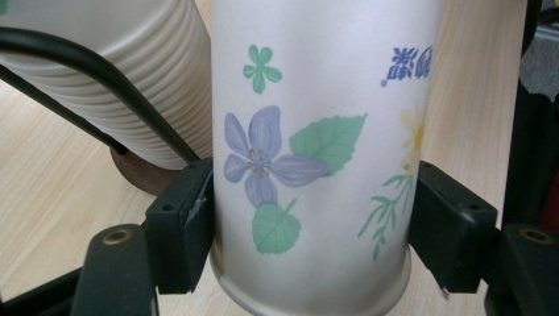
At what distance from the camera does the spot at pixel (450, 132) appear? About 19.9 centimetres.
At what distance from the camera does the spot at pixel (28, 15) appear? About 7.3 centimetres.
At what distance from the camera does the spot at pixel (166, 241) appear? About 6.7 centimetres.
At what distance from the camera does the spot at pixel (56, 152) appear? About 20.1 centimetres.
At what distance from the camera does the spot at pixel (166, 148) appear? About 15.0 centimetres.
At what distance from the camera does the spot at pixel (128, 216) appear? About 18.2 centimetres.
